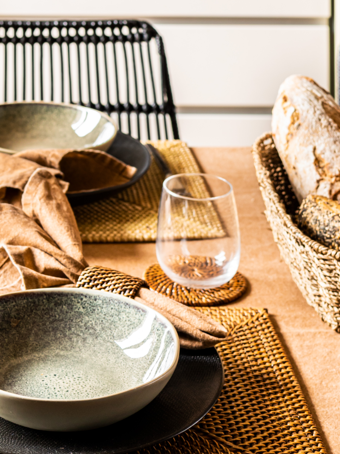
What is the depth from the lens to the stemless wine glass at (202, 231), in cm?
91.2
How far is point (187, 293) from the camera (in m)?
0.946
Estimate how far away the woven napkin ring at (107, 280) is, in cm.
84.2
